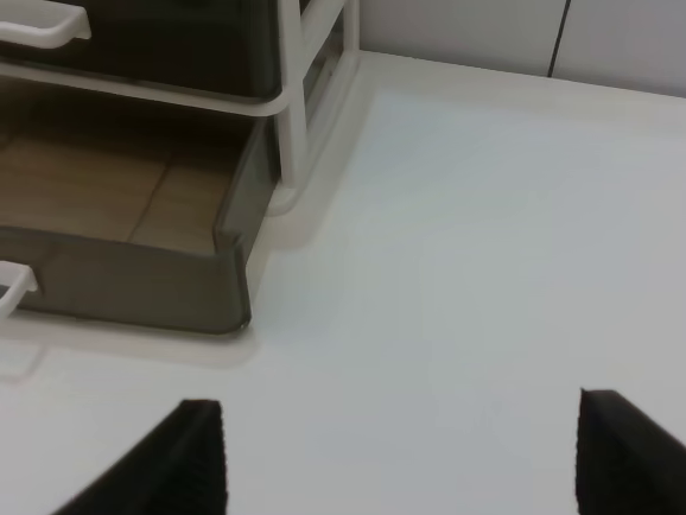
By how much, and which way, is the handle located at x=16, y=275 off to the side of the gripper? Left by 19.1 centimeters.
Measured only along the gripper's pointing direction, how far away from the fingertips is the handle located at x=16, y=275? 26.4 centimeters.
